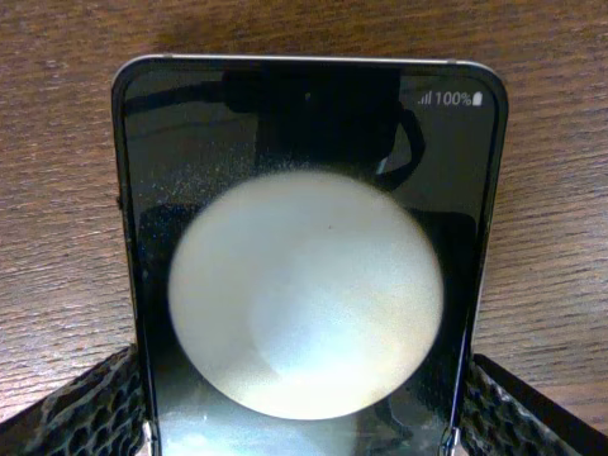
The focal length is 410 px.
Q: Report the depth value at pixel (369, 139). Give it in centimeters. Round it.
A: 8
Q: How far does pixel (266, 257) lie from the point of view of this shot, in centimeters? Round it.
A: 8
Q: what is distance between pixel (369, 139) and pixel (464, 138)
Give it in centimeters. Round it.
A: 2
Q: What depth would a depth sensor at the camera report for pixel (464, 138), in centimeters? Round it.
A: 8
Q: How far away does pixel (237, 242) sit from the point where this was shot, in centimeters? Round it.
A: 8
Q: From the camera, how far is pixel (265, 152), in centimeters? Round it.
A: 8
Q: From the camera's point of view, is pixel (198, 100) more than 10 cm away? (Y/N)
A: N
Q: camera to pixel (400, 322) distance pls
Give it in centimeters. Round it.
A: 9
